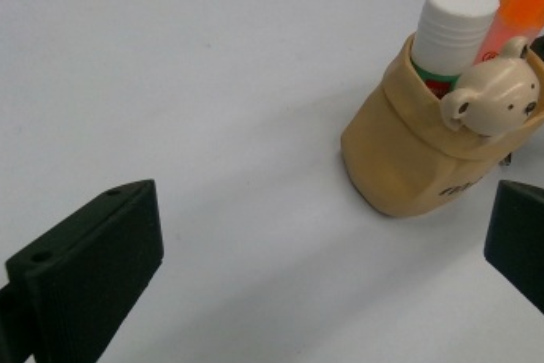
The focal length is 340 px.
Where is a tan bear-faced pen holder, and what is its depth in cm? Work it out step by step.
Location: (415, 161)
Edges: (390, 66), (491, 167)
Apparent size = √((491 − 390)² + (167 − 66)²) = 143 px
True size ≈ 6.9 cm
Distance = focal length × true size ÷ apparent size = 340 × 6.9 ÷ 143 = 16.4 cm
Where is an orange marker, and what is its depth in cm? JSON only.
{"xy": [522, 18], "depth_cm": 15.0}
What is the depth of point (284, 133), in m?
0.21
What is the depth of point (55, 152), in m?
0.18
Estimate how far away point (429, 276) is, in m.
0.18
